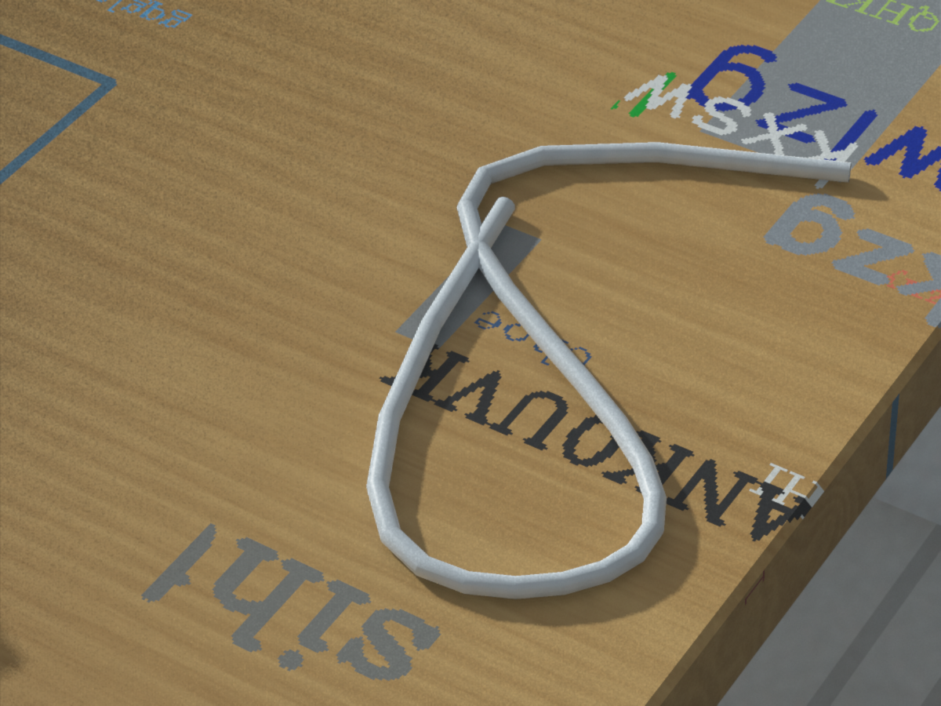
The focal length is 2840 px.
Depth reading at the spot at pixel [559, 146]? Use inches. No need to be exact. Write numbers in words.

Twenty-nine inches.

Depth reading at the spot at pixel [490, 180]? Use inches. No need to be exact. Write numbers in words.

Twenty-nine inches.

Depth reading at the spot at pixel [934, 649]? Use inches. No need to be exact. Write numbers in words.

Sixty-seven inches.

Depth reading at the spot at pixel [362, 139]? Use inches. No need to be exact. Write numbers in words.

Twenty-nine inches.

Depth reading at the spot at pixel [830, 700]? Use inches. No need to be exact. Write numbers in words.

Sixty-six inches.

